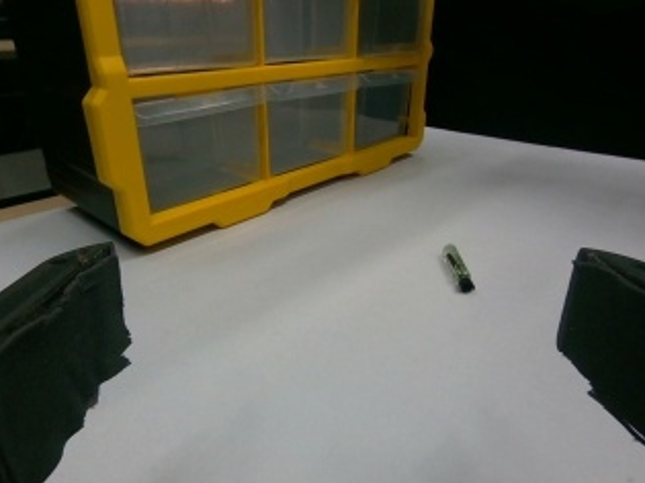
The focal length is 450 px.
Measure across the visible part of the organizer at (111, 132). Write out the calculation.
Physical size: about 41.6 cm
Edges: (37, 122), (424, 122)
Size in the image = 424 - 37 = 387 px
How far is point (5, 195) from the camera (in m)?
1.365
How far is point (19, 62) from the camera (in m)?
0.362
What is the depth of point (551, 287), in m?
0.281
